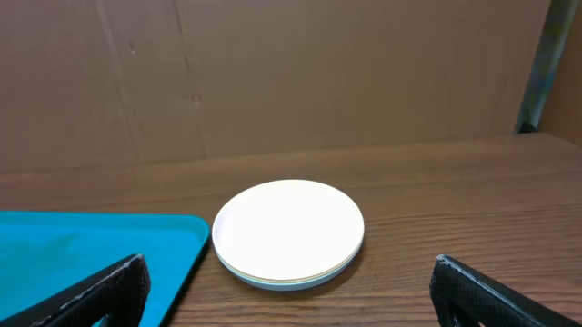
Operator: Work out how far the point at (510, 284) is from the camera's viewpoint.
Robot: 0.291 m or so.
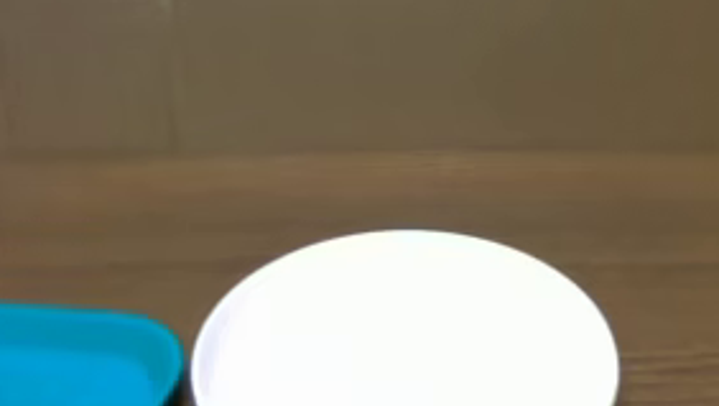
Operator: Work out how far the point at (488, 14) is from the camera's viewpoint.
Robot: 0.589 m or so.
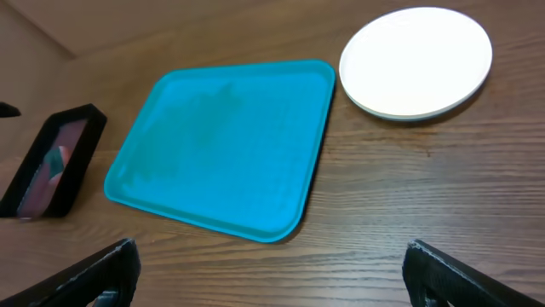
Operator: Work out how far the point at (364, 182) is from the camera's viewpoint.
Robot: 0.349 m or so.
